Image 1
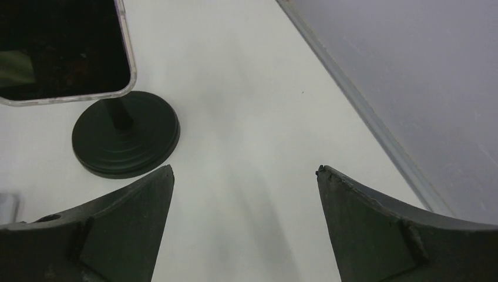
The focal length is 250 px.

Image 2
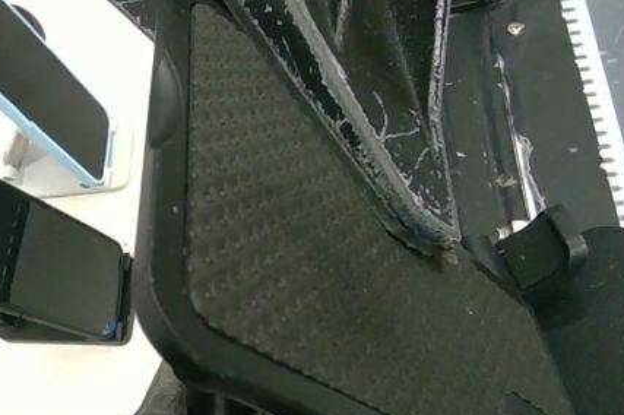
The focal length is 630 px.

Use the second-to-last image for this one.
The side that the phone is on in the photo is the left.
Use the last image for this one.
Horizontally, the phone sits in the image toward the left.
